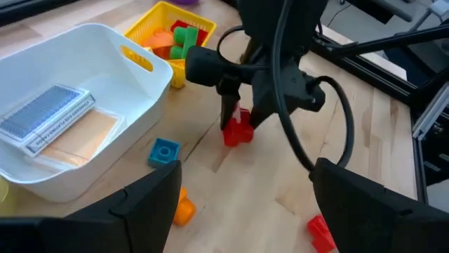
Question: Operator question: is the small blue block at <164, 152> to the gripper's left in this view?
Answer: yep

Question: Does the TCP fall short of the small blue block at <164, 152> after 300 millimetres along its heading?
Answer: nope

